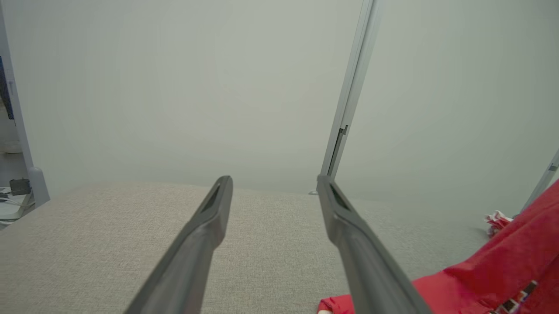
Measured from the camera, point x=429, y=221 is 46.0 centimeters away.
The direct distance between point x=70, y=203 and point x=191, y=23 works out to 50.2 centimeters.
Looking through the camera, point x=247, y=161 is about 73.3 centimeters away.
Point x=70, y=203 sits 35.4 centimeters from the camera.
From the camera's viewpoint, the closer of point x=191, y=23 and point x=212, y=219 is point x=212, y=219.
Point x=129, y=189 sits 42.5 centimeters from the camera.
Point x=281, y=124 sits 70.5 centimeters from the camera.
